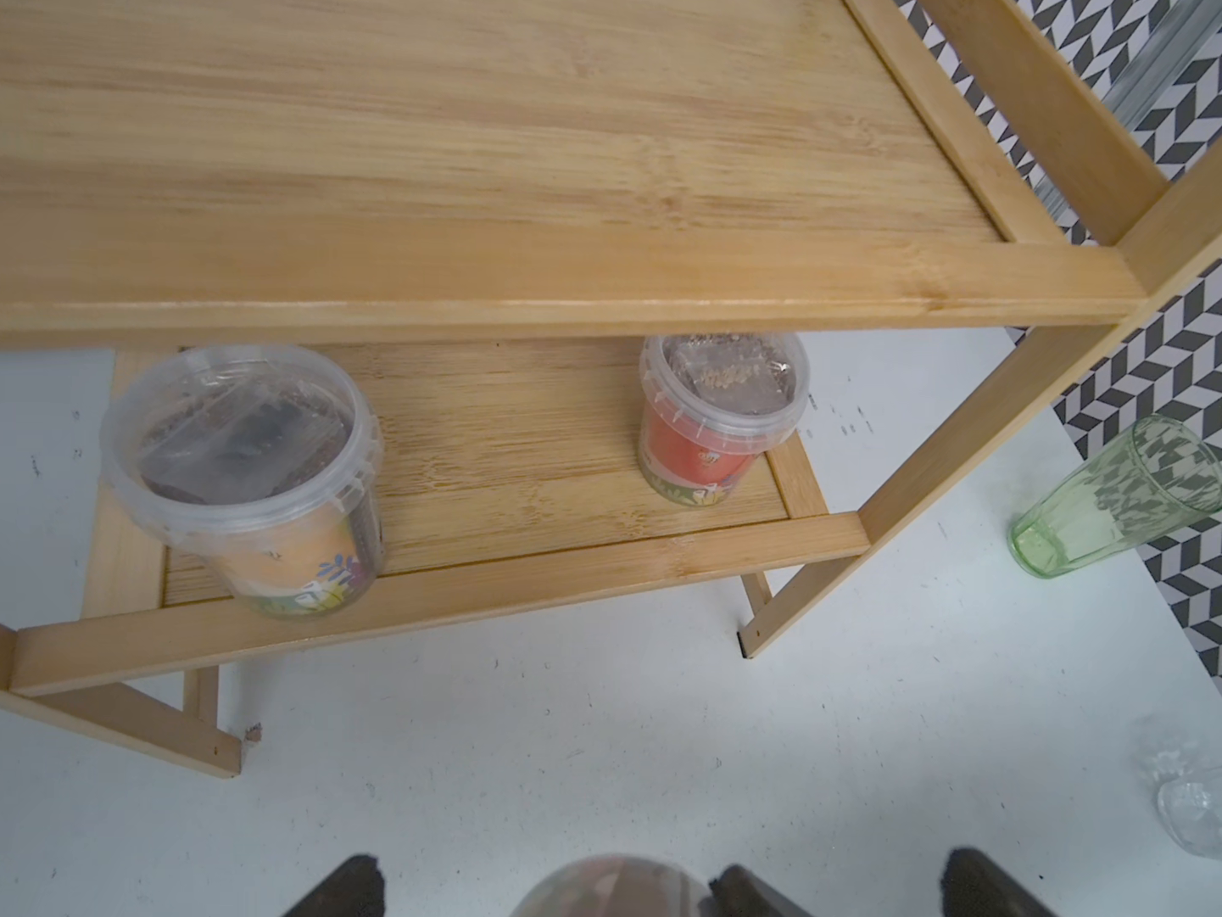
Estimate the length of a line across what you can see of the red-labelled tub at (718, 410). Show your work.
Real span ≈ 6.5 cm
Opposite edges: (642, 419), (799, 419)
Span in pixels = 799 - 642 = 157 px
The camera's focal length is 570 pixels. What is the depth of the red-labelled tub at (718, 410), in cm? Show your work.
Depth = focal length · real span / span in pixels = 570 · 6.5 / 157 = 23.6 cm
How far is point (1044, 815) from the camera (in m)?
0.441
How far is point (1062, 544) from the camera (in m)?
0.498
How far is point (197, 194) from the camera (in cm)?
10.6
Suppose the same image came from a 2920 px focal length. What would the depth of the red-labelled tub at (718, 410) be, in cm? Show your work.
Depth = focal length · real span / span in pixels = 2920 · 6.5 / 157 = 120.9 cm
